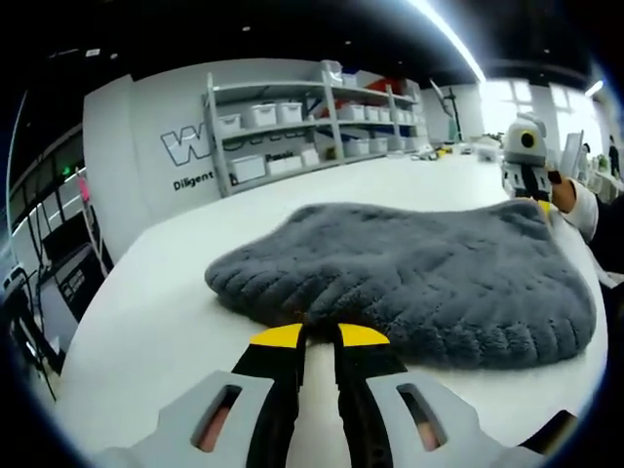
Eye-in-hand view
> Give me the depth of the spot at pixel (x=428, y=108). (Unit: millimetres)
4113 mm
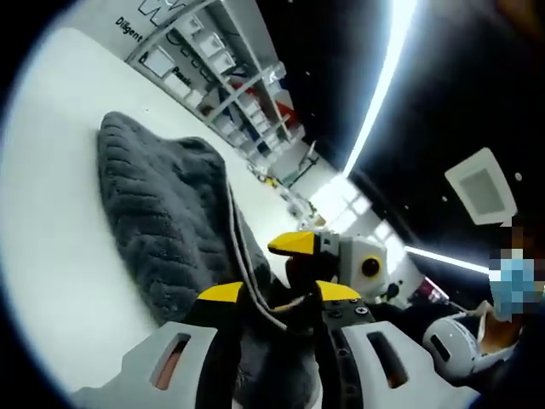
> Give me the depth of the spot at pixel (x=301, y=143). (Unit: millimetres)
5785 mm
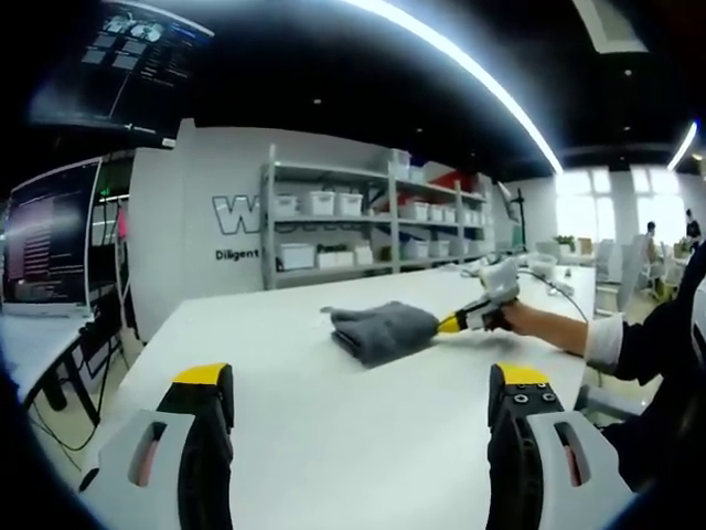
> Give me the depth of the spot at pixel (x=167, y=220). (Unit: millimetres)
2066 mm
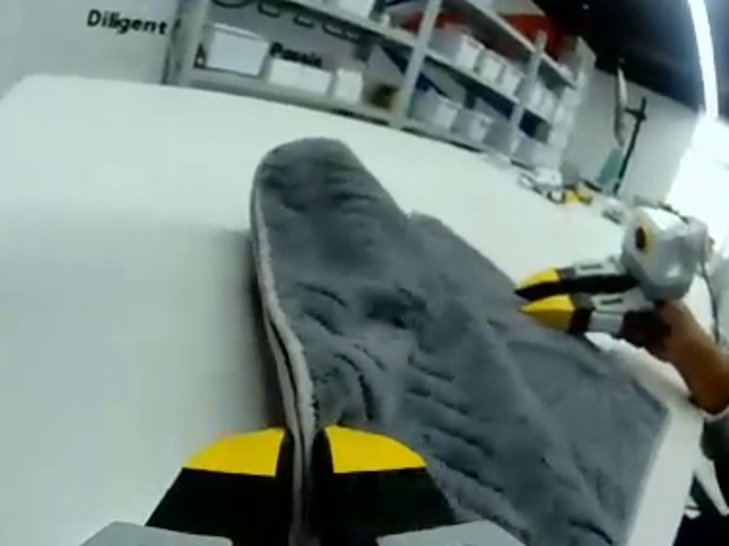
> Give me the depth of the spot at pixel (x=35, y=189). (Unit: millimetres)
248 mm
